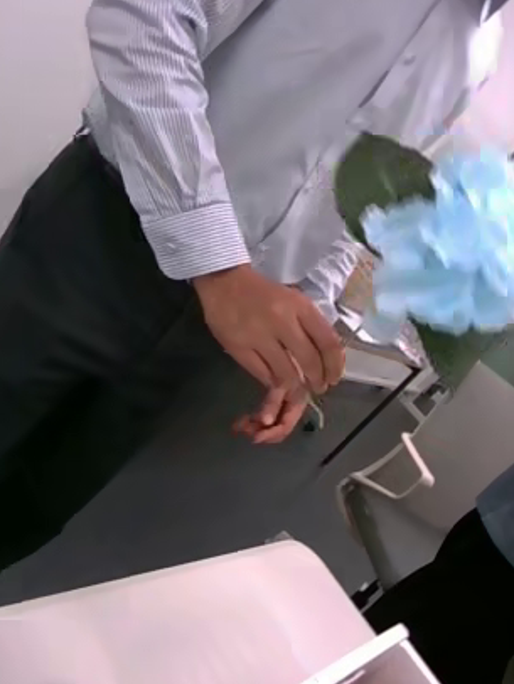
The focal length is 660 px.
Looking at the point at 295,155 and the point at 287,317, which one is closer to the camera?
the point at 287,317

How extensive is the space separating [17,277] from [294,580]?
523mm

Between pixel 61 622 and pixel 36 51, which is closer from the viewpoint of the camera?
pixel 61 622

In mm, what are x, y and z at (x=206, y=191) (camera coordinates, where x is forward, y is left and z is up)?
(513, 40, 117)

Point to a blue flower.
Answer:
(462, 246)

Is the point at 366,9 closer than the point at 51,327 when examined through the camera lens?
Yes

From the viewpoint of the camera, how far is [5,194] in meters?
1.83

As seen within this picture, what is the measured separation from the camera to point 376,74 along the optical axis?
61.7 cm

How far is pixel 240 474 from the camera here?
2.67m

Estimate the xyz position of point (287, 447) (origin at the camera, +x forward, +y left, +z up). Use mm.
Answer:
(3180, -141, -505)

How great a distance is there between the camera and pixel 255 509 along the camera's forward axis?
253.5 cm

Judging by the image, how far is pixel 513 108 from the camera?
10.669 feet

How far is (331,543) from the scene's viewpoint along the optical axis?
8.943ft

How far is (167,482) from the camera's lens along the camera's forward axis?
228.6cm

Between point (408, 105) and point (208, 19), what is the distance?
0.23 metres

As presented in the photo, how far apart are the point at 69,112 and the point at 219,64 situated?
1.30m

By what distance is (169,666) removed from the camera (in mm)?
607

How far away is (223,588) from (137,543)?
125.7cm
